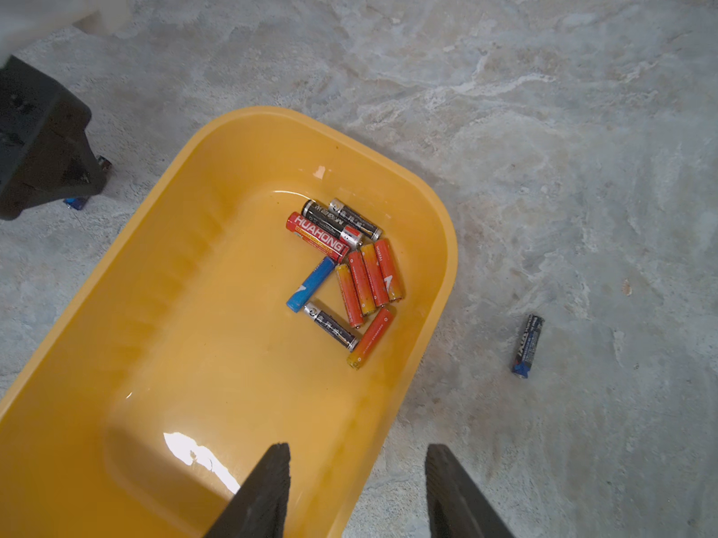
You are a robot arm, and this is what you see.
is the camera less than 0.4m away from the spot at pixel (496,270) yes
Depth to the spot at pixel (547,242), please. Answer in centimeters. 24.2cm
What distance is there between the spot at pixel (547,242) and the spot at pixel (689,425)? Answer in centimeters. 15.2cm
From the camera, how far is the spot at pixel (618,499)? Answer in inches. 7.8in
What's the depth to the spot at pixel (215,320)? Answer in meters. 0.217m
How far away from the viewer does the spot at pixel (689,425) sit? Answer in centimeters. 21.1cm
